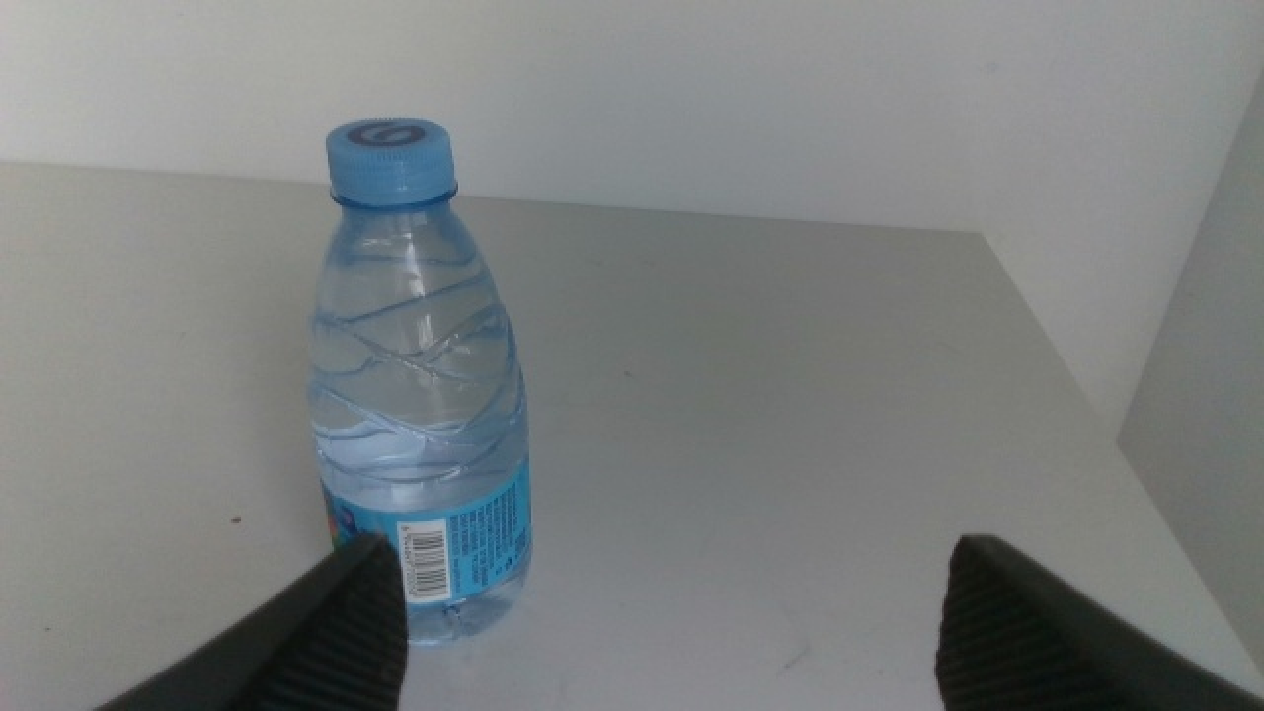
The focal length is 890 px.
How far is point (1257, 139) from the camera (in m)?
0.572
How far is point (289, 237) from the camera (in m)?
0.578
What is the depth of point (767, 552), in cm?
34.5
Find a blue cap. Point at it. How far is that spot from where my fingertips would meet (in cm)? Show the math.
Where the fingertips would meet: at (674, 600), depth ≈ 11.9 cm
Blue cap: at (392, 170), depth ≈ 21.5 cm
Forward = object depth - fingertip depth = 21.5 - 11.9 = 9.6 cm
Right of the fingertips ≈ -6.2 cm
Down from the fingertips ≈ -7.7 cm
Straight-line distance = √(forward² + right² + down²) = √(9.6² + (-6.2)² + (-7.7)²) = 13.8 cm
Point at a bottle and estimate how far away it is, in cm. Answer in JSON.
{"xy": [415, 386], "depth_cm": 24.2}
